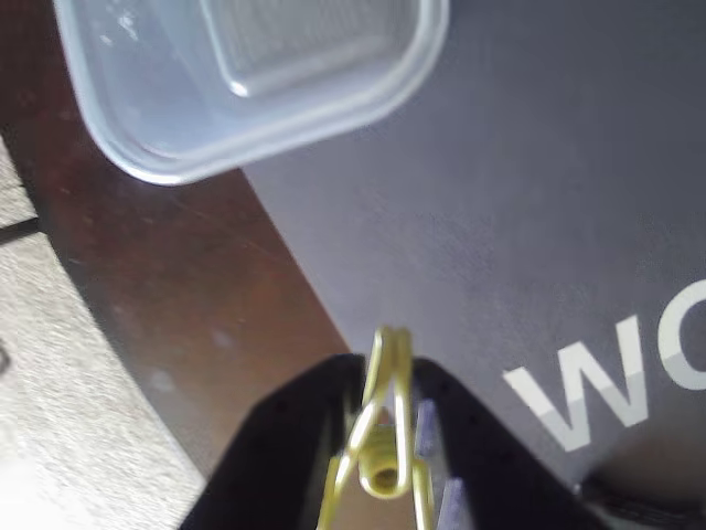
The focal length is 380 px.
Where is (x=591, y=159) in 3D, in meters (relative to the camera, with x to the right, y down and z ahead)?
(0.097, -0.047, 0.138)

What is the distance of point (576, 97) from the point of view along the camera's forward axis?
0.430 ft

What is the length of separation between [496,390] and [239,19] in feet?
0.692

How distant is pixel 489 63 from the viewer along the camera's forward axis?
13.6cm

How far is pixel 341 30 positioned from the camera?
14.6 centimetres

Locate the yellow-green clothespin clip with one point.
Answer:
(382, 421)

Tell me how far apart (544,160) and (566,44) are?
1.47 inches

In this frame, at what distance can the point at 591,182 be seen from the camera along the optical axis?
142 millimetres

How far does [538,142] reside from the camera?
0.467 feet

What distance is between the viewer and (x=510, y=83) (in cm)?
13.7

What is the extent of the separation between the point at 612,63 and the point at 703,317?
10.5cm

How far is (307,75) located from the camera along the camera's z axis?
0.522ft

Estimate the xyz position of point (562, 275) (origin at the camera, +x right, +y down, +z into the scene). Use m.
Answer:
(0.101, -0.006, 0.162)

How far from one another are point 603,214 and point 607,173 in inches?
0.61

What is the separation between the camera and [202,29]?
0.168 m
